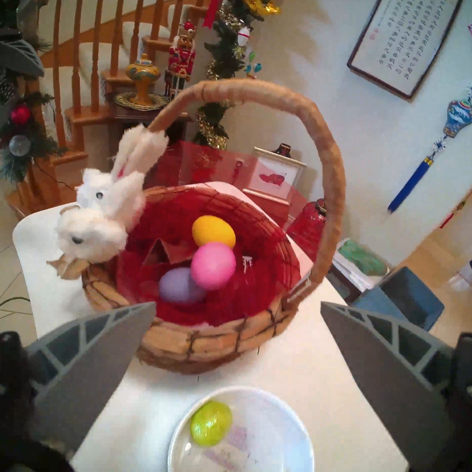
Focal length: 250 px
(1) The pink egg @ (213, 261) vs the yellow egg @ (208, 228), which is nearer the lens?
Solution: the pink egg
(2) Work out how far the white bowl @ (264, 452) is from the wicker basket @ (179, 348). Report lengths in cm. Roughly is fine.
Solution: 16 cm
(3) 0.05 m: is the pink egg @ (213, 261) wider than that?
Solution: no
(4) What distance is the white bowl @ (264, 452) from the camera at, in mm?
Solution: 228 mm
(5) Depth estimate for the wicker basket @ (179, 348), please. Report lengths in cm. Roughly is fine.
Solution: 19 cm
